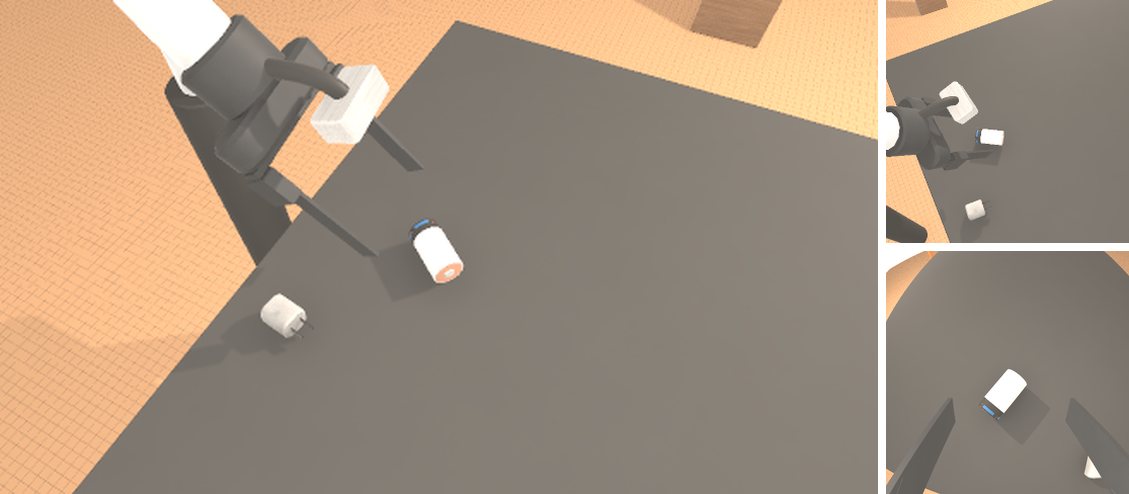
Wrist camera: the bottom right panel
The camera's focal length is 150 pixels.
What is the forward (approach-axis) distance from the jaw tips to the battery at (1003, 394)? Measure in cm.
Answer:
6
